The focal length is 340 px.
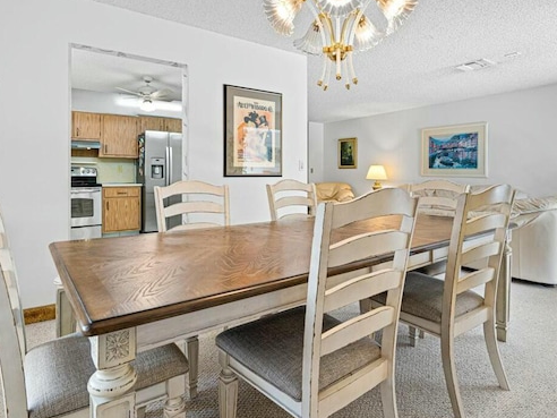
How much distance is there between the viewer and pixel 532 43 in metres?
3.42

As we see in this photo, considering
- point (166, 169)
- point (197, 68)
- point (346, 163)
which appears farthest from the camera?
point (346, 163)

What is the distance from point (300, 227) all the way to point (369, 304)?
21.3 inches

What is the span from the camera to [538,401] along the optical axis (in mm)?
1639

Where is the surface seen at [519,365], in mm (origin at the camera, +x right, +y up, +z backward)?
(1323, -859, -1959)

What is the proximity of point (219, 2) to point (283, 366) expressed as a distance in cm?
260

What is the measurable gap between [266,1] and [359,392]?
188 cm

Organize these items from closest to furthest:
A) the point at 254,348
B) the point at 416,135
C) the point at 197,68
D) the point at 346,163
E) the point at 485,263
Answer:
the point at 254,348 → the point at 485,263 → the point at 197,68 → the point at 416,135 → the point at 346,163

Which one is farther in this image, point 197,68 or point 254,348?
point 197,68

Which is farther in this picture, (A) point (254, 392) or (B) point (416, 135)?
(B) point (416, 135)

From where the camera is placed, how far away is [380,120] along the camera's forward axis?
290 inches

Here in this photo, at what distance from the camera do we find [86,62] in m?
3.87

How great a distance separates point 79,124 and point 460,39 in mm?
5227

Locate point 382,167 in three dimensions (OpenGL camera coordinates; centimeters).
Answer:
(215, 88, -717)

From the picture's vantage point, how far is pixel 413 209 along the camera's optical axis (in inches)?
39.7

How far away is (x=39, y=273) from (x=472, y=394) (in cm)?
278

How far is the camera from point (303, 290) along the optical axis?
1072 millimetres

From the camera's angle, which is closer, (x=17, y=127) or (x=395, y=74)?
(x=17, y=127)

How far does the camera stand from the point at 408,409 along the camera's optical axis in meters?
1.58

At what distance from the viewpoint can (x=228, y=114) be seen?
10.7 ft

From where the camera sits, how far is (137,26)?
8.96 feet

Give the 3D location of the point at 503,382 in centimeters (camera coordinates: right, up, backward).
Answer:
(108, -84, -172)

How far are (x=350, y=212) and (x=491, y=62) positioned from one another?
13.9 ft
